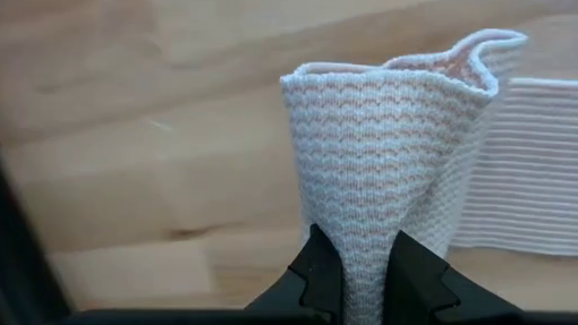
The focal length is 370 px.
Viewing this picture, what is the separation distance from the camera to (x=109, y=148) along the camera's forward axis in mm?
186

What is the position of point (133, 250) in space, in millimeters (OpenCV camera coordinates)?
(-84, 48, 204)

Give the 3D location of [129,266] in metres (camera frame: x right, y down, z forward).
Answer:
(-0.087, 0.058, 0.208)

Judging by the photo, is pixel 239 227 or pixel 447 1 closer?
pixel 447 1

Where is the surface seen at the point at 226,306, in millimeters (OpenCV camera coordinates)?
(-34, 79, 203)

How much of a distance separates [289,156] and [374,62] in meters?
0.054

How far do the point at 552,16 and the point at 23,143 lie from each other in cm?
24.4

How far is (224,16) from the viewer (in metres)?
0.153

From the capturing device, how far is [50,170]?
19.8 centimetres

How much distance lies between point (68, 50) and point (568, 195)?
22.7 cm

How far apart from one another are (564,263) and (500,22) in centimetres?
11.0

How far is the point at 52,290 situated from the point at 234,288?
10.9 centimetres

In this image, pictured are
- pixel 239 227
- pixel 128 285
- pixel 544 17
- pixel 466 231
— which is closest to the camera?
pixel 544 17

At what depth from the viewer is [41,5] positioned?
0.169 meters

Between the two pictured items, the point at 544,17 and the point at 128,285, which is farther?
the point at 128,285

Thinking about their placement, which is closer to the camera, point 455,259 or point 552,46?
point 552,46

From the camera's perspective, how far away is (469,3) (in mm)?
131

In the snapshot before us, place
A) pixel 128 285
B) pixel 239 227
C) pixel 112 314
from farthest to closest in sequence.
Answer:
pixel 128 285 > pixel 239 227 > pixel 112 314

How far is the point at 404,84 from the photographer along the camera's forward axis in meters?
0.078

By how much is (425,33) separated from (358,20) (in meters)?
0.026

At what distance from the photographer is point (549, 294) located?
159 mm

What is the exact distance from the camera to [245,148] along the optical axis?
0.556ft

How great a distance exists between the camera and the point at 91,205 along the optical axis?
20.0 centimetres
